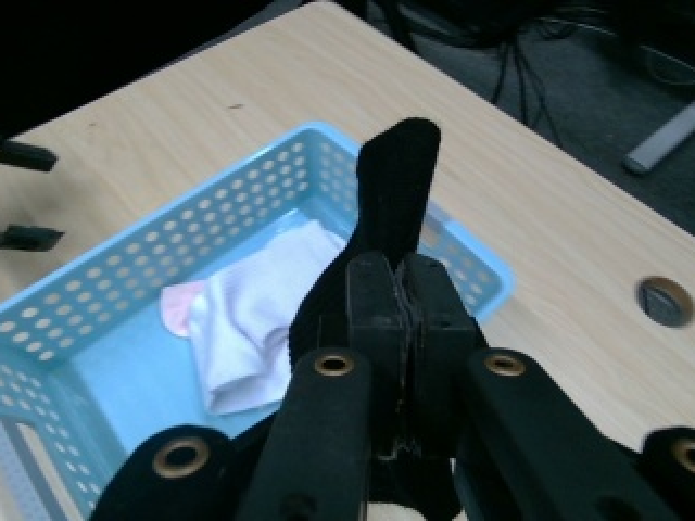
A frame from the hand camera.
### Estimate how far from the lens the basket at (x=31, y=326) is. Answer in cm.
About 31.5 cm

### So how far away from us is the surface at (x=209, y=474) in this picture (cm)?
About 5.4 cm

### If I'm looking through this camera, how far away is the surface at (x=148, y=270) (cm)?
About 35.9 cm

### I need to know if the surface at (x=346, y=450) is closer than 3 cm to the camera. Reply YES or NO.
NO

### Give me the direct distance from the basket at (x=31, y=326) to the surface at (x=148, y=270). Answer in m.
About 0.083 m

